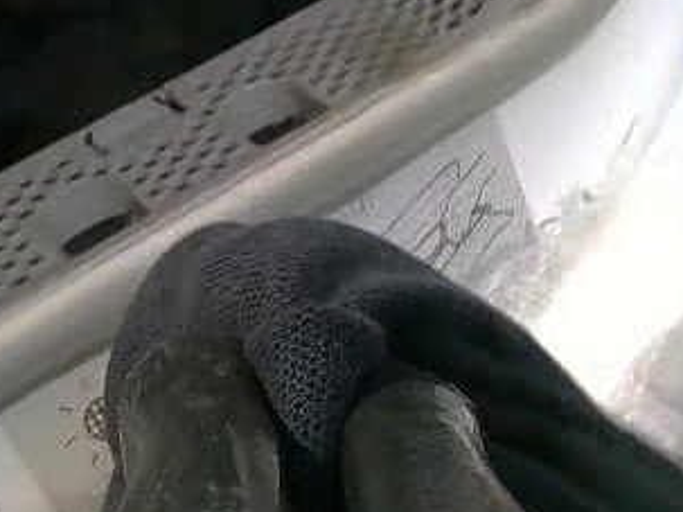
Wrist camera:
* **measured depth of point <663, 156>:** 10.1in.
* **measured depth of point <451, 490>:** 2.6in.
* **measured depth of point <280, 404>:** 3.0in.
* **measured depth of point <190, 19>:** 12.4in.
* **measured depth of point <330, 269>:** 3.7in.
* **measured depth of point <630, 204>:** 10.0in.
